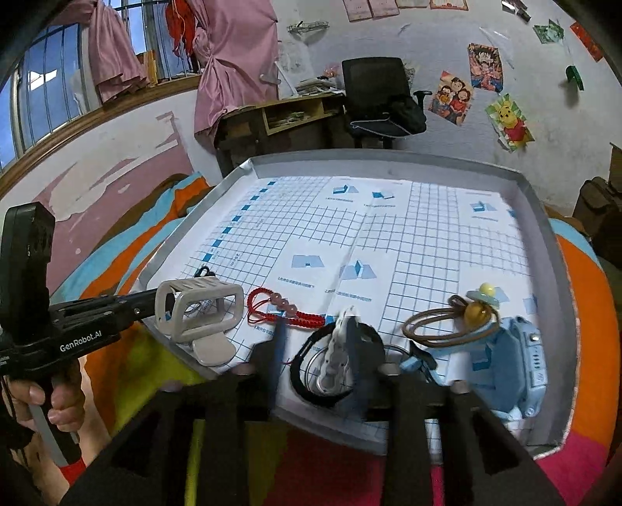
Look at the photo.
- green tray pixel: Green tray not found
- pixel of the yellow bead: (x=476, y=315)
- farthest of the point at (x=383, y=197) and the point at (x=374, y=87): The point at (x=374, y=87)
